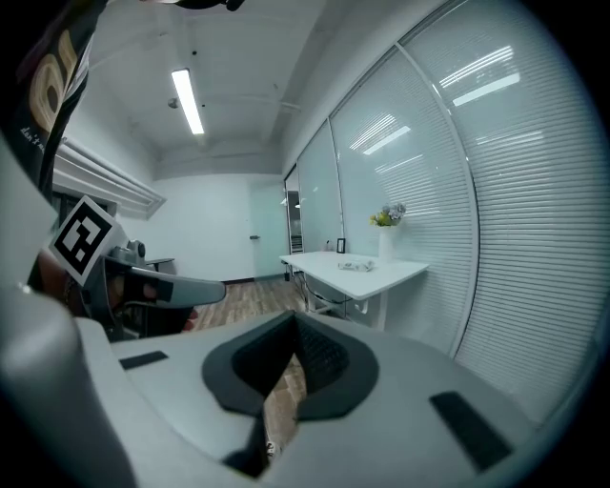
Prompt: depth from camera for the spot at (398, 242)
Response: around 0.90 metres

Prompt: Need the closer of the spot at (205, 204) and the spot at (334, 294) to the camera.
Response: the spot at (334, 294)

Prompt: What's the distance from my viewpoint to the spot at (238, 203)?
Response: around 2.95 metres

